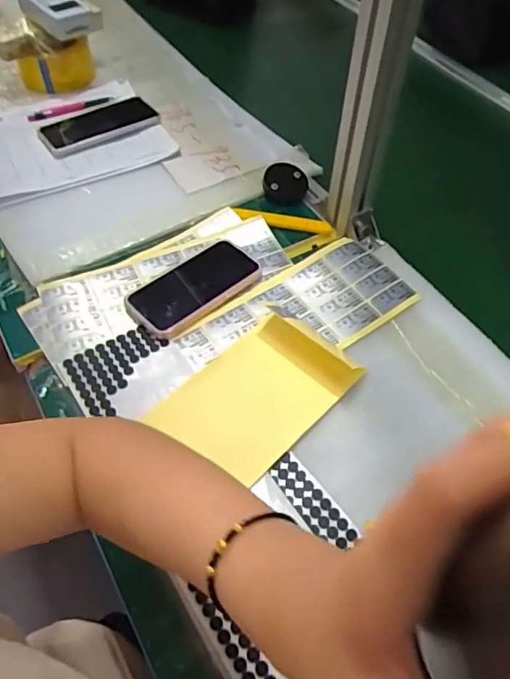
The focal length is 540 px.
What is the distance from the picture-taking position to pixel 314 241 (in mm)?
667

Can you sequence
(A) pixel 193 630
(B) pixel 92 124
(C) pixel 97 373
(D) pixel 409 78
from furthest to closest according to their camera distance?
1. (D) pixel 409 78
2. (B) pixel 92 124
3. (C) pixel 97 373
4. (A) pixel 193 630

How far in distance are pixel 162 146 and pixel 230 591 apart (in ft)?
2.152

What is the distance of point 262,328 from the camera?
0.569 meters

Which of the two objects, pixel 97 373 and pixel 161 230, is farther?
pixel 161 230

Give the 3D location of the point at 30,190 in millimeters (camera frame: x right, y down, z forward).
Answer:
(-289, -193, 703)

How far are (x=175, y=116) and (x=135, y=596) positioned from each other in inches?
26.15

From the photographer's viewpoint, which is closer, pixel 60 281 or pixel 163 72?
pixel 60 281

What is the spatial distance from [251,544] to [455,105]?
901 mm

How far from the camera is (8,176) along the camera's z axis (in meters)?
0.718

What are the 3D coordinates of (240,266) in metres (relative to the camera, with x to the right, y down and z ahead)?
(-0.017, -0.084, 0.617)

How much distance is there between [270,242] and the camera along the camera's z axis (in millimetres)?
655

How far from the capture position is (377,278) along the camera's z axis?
61.2 cm

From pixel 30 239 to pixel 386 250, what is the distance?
438 millimetres

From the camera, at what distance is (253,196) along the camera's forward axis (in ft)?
2.307

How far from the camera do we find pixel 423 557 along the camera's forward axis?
14.5 cm

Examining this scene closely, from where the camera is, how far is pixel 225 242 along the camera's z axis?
646 mm

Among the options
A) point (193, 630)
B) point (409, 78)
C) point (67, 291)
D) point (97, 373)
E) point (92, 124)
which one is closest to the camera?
point (193, 630)

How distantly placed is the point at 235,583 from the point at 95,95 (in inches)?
31.32

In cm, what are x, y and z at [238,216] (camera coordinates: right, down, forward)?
(-2.0, -15.8, 68.4)

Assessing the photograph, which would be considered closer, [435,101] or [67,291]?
[67,291]

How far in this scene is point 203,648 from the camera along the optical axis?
41.3 centimetres

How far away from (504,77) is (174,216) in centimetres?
82.6
